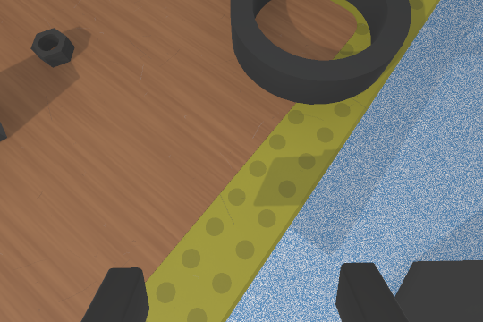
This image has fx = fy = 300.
Q: Relative to where the hand is now, is the roll of tape @ column 318, row 74 left or right?
A: right
Q: Euclidean distance, fingertips → the nut @ column 49, row 43 in mm?
A: 192 mm
Q: which closer to fingertip, the point at column 225, row 75 or the point at column 197, row 8
A: the point at column 225, row 75
Q: How far must the end effector move forward until its tips are level with the roll of tape @ column 318, row 74 in mm?
A: 87 mm
Q: vertical offset of the roll of tape @ column 318, row 74 from the tool axis in the end effector's frame in mm?
A: up by 56 mm
